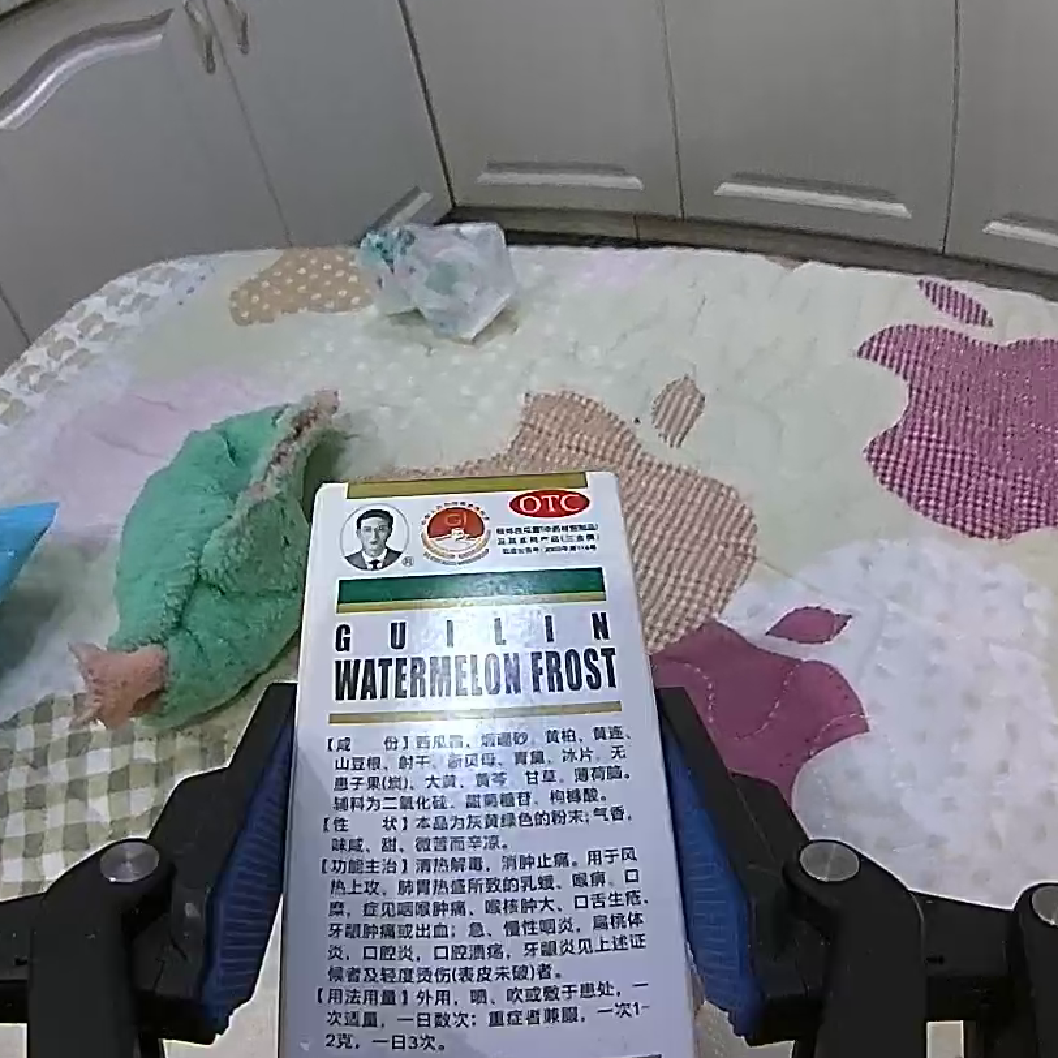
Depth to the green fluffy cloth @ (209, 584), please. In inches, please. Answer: 8.4 in
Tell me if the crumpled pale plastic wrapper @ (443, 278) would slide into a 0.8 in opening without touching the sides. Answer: no
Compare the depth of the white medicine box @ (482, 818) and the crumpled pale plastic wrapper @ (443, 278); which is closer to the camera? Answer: the white medicine box
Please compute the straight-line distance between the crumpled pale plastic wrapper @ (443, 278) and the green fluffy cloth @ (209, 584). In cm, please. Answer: 17.1 cm
